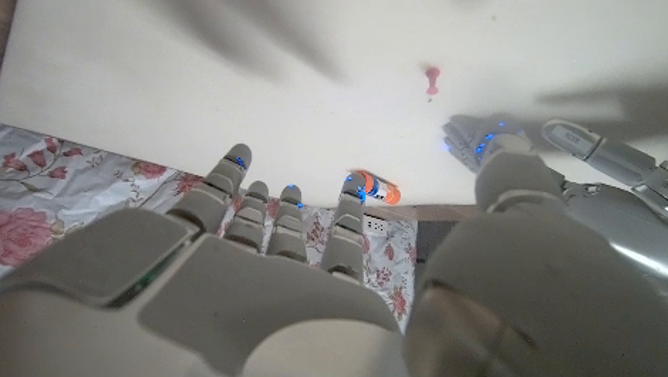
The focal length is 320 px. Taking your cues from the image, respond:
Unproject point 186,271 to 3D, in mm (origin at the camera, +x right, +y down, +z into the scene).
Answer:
(-30, 15, 63)

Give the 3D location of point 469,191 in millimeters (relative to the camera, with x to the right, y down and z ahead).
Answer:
(208, 4, 504)

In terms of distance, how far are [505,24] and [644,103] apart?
0.457ft

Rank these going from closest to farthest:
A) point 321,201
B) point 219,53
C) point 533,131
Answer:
point 219,53
point 533,131
point 321,201

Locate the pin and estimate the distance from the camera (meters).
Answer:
(432, 77), 0.210 meters

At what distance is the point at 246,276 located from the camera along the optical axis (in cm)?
6.6

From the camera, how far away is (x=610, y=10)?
0.494 feet

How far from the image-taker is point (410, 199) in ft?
1.98

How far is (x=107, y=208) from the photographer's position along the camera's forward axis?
1.731 ft

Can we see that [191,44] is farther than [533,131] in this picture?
No

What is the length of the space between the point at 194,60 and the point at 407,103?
158mm

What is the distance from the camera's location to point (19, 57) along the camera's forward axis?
227 millimetres

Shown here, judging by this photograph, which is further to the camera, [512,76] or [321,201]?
[321,201]

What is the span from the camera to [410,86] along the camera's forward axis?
0.22 metres

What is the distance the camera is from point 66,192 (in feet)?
1.60

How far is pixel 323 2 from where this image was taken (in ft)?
0.51

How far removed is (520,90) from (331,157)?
22.0 centimetres

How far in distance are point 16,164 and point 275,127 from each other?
0.43m
